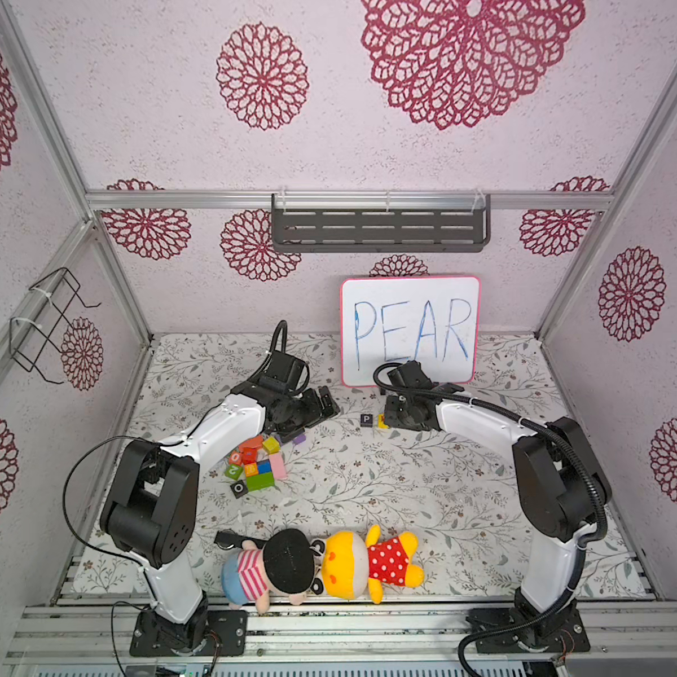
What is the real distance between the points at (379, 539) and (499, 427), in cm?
36.6
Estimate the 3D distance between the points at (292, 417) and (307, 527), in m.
0.264
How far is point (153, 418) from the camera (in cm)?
105.7
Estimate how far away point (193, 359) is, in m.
1.183
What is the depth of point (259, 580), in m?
0.755
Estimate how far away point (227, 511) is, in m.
0.905
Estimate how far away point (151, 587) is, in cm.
56.6
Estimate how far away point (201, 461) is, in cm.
52.0
